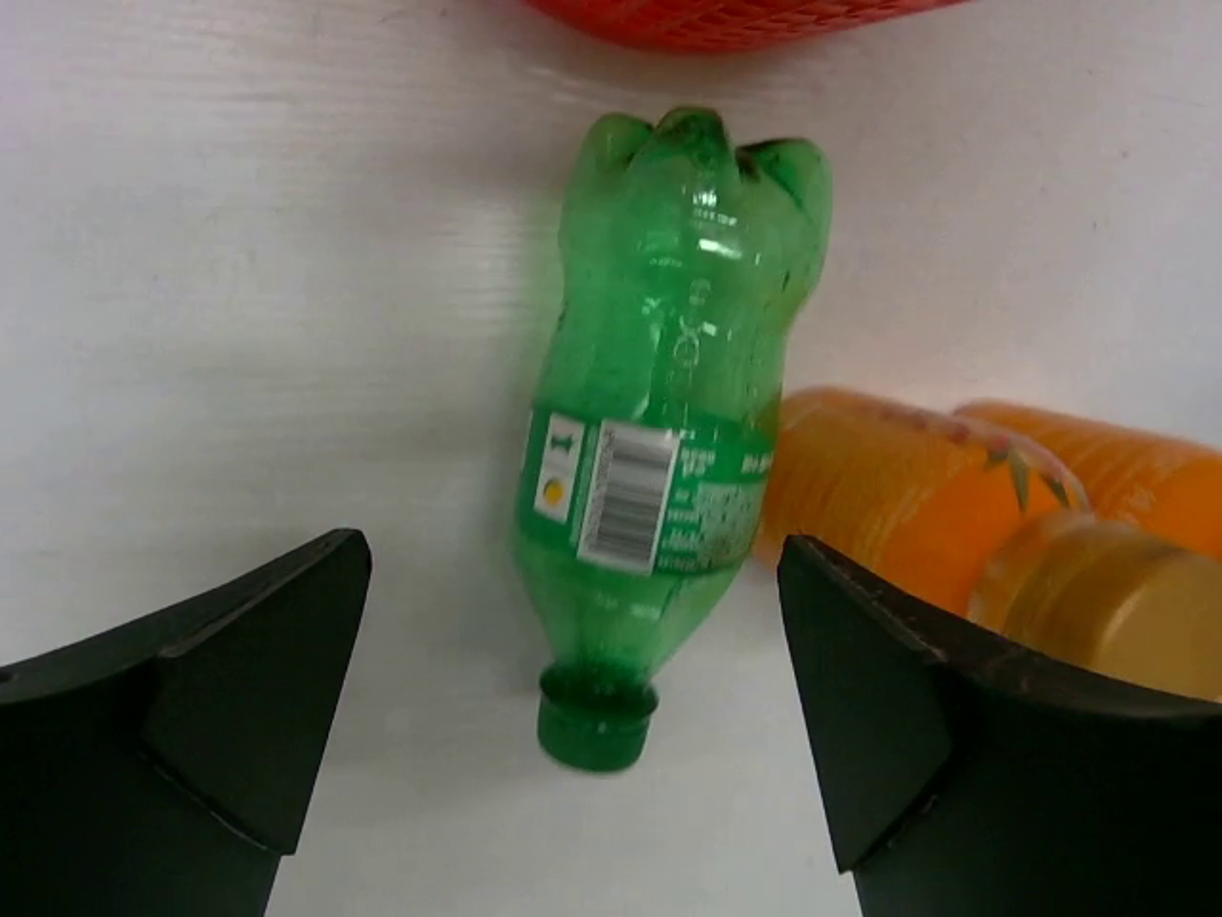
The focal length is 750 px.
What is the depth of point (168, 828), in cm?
8.3
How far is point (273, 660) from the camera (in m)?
0.11
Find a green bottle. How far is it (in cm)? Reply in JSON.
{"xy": [694, 237], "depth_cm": 15.3}
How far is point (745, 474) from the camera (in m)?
0.17
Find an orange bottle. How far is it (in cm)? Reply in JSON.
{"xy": [913, 491], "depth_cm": 16.4}
